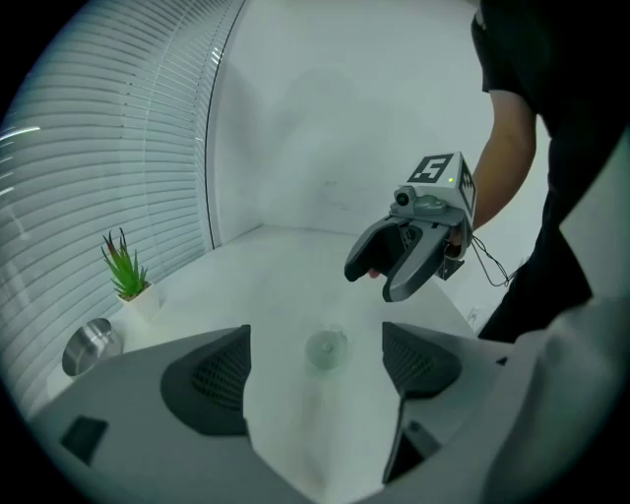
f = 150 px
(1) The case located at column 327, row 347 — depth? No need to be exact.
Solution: 0.17 metres
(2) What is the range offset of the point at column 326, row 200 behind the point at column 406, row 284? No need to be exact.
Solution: 0.47 metres
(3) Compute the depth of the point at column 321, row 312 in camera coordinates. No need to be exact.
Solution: 0.23 metres
